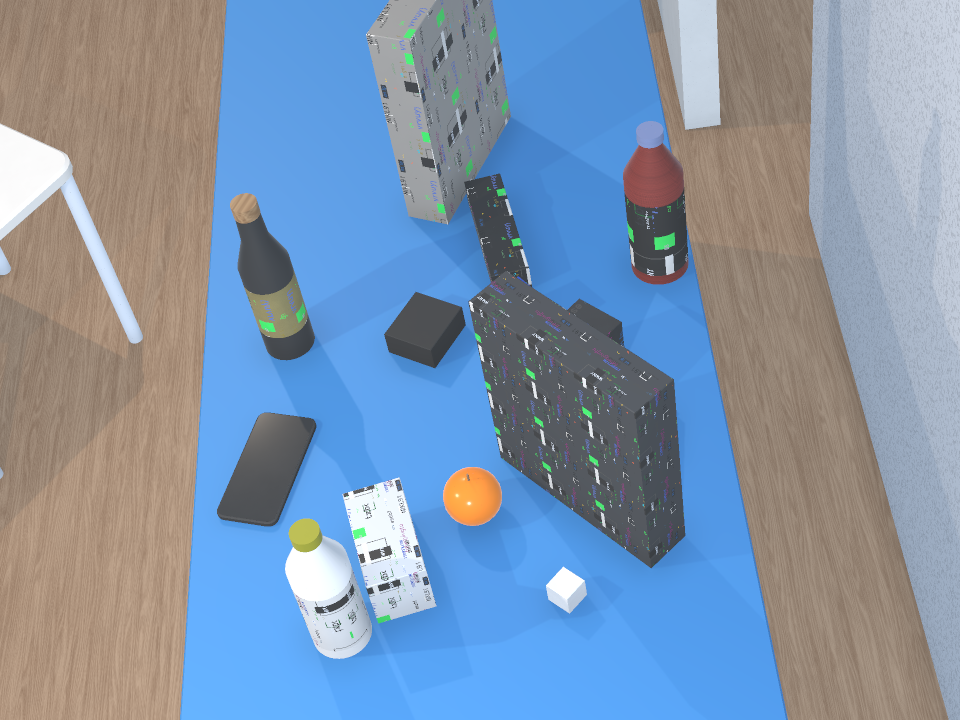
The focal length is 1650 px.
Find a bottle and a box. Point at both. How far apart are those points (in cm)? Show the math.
Bottle: at (655, 209), depth ≈ 185.7 cm
Box: at (496, 228), depth ≈ 199.8 cm
Gap across the image ≈ 17.8 cm
Depth gap = 199.8 - 185.7 = 14.1 cm
Distance = √(gap across the image² + depth gap²) = √(17.8² + 14.1²) = 22.7 cm
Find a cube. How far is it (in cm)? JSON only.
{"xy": [566, 590], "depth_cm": 166.1}
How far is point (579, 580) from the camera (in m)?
1.667
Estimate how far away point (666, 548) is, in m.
1.699
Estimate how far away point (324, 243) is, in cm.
207.3
